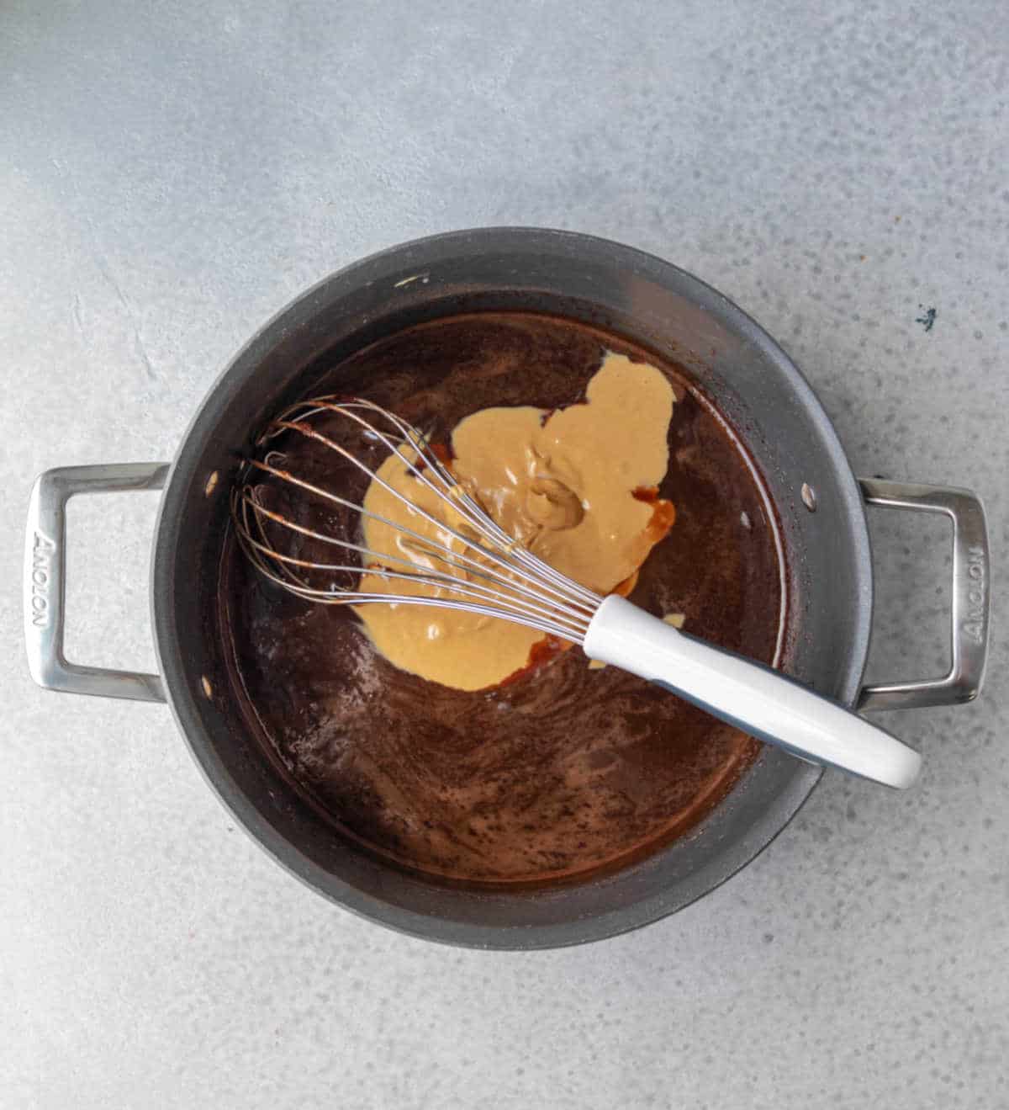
(1) Tell me if the dark gray saucepan at [571, 294] would slide into a 10 cm opening without touching the sides. Return a boolean.
Solution: false
(2) Tell me if the stainless steel handle at [55, 571] would slide into a 15 cm opening without touching the sides. Return a boolean.
Solution: true
(3) Tell me if the melted chocolate would slide into a 50 cm opening without touching the sides. Return a boolean.
Solution: true
(4) How far off is the stainless steel handle at [55, 571] from the melted chocolate at [550, 717]?
Solution: Roughly 19.9 cm.
(5) What is the length of the white whisk handle at [747, 695] at its widest or tallest, whichever is longer?
Solution: It measures roughly 11.8 cm.
(6) How long is the whisk at its longest point?
Solution: Approximately 27.3 cm.
